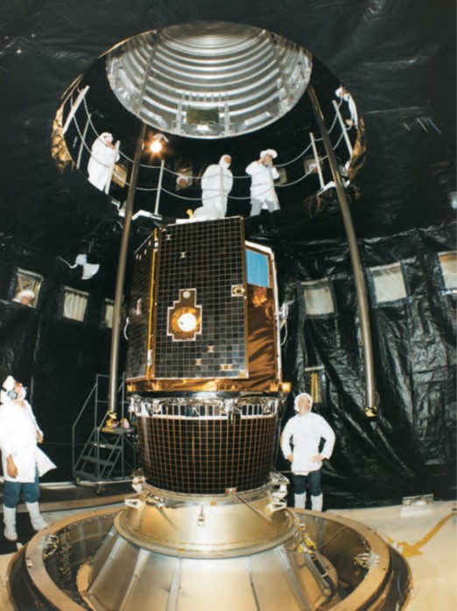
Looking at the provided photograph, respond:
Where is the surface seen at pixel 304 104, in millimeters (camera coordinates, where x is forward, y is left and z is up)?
(4496, -907, 2408)

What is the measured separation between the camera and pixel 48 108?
3.16 m

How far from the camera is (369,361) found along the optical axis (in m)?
2.52

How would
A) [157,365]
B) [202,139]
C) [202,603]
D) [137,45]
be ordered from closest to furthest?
1. [202,603]
2. [157,365]
3. [137,45]
4. [202,139]

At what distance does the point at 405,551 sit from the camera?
3404 mm

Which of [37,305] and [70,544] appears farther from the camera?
[37,305]

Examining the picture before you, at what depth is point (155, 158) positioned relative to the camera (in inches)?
206

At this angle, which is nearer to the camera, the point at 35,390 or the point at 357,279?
the point at 357,279

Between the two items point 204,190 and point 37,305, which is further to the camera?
point 204,190

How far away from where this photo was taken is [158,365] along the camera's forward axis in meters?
2.99

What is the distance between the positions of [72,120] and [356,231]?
147 inches

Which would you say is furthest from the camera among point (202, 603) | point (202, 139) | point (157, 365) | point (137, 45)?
point (202, 139)

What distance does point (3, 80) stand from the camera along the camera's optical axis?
284 cm

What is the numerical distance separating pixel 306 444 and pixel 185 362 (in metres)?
2.33

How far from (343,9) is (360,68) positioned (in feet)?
1.63

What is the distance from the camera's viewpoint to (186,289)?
3131mm

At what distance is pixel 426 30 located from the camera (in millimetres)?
2438

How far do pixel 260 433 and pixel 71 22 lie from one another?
10.4 feet

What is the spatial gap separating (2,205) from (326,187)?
3.56 meters

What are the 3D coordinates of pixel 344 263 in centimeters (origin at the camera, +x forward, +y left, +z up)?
(545, -168, 62)

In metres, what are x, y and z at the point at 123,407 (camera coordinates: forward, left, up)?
(5.59, 1.57, -1.52)

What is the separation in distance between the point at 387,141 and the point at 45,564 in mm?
4569

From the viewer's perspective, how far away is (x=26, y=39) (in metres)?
2.57
